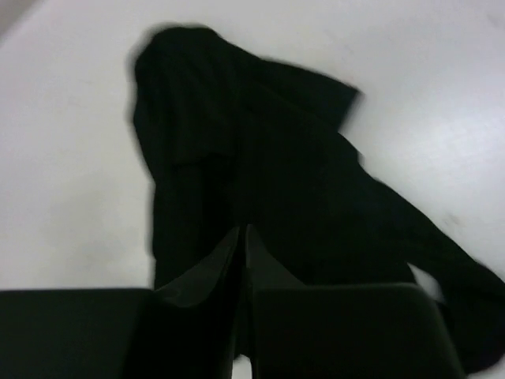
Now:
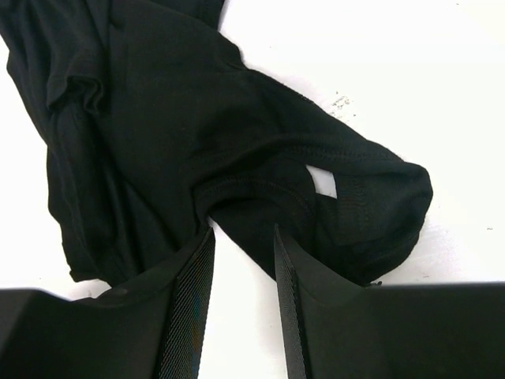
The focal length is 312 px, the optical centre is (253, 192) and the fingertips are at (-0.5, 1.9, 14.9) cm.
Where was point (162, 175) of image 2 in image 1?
[282, 251]
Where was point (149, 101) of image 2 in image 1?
[279, 186]
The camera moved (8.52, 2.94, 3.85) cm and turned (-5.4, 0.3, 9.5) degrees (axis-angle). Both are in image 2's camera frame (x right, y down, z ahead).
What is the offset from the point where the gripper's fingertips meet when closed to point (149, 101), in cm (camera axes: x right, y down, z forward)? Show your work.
Same point in image 1: (279, 186)
Lens distortion: small
Corrected for the turn = (279, 186) rotated by (5.4, -0.3, -9.5) degrees = (274, 152)
Parallax in x = 274 − 149 = 125 px
Pixels from centre = 274 − 253 = 21 px
Depth = (focal length × move right − pixels from centre × move ahead) ÷ parallax = (312 × 8.52 − 21 × 3.85) ÷ 125 = (2658.24 − 80.85) ÷ 125 = 2577.39 ÷ 125 = 20.6 cm
Right of the camera = (x − centre x) × depth ÷ focal length = (149 − 253) × 20.6 ÷ 312 = -6.9 cm
Down from the camera = (y − centre y) × depth ÷ focal length = (101 − 192) × 20.6 ÷ 312 = -6.0 cm
Offset = (right, down, depth) − fingertips = (-6.9, -6.0, 20.6) − (-0.5, 1.9, 14.9) = (-6.4, -7.9, 5.7) cm
Between the fingers? no
